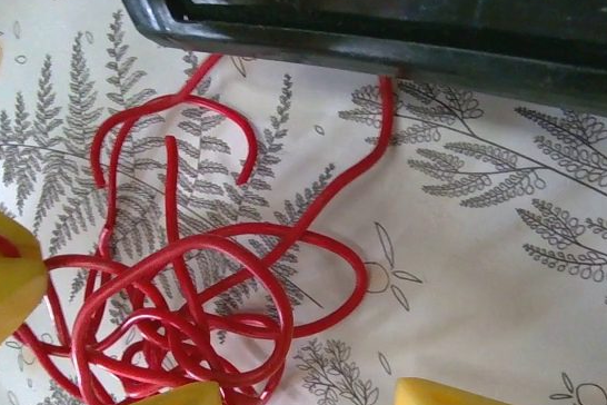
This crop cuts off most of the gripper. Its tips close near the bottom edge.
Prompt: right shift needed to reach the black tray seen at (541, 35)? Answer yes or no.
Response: Yes

